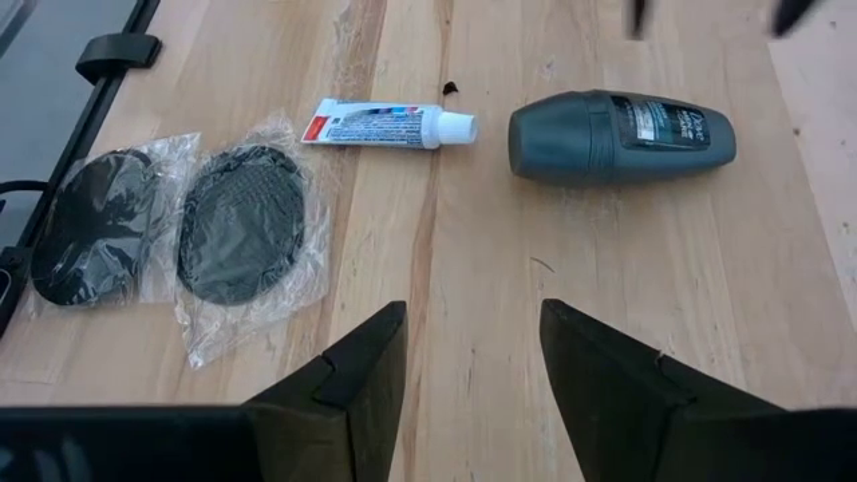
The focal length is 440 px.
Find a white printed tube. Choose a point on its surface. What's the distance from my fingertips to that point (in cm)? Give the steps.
Where the fingertips would meet: at (475, 318), depth ≈ 10.9 cm
White printed tube: at (388, 125), depth ≈ 24.1 cm
Ahead = object depth - fingertip depth = 24.1 - 10.9 = 13.2 cm
Right of the fingertips ≈ -3.5 cm
Down from the fingertips ≈ -8.5 cm
Distance = sqrt(ahead^2 + right^2 + down^2) = sqrt(13.2^2 + (-3.5)^2 + (-8.5)^2) = 16.1 cm
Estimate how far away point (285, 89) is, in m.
0.283
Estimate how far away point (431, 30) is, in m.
0.290
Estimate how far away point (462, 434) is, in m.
0.187
